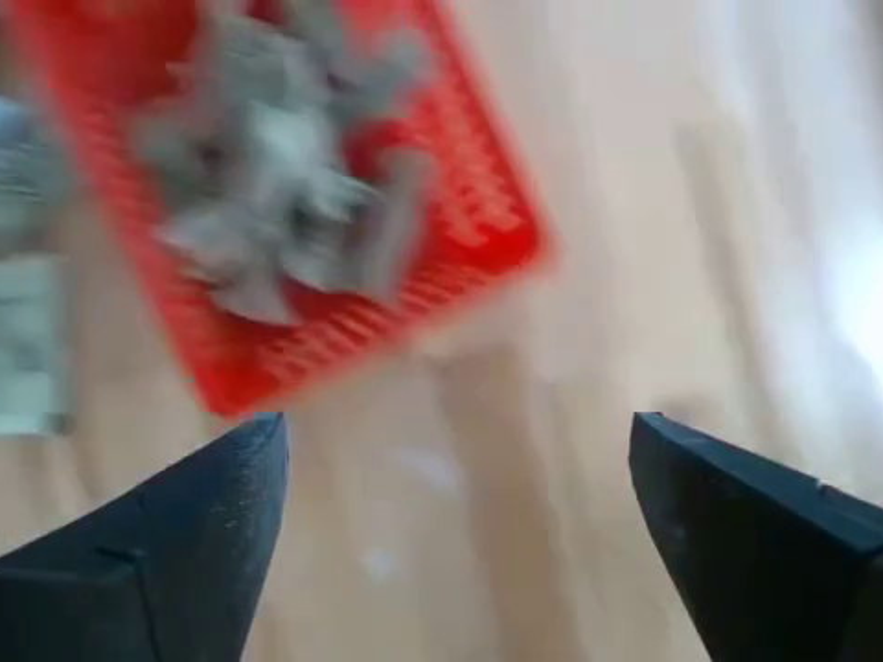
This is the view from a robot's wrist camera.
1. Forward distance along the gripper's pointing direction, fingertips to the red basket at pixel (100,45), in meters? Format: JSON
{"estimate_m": 0.132}
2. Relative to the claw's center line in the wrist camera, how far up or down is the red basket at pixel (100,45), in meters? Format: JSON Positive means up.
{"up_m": 0.077}
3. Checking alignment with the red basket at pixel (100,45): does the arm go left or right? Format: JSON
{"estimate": "left"}
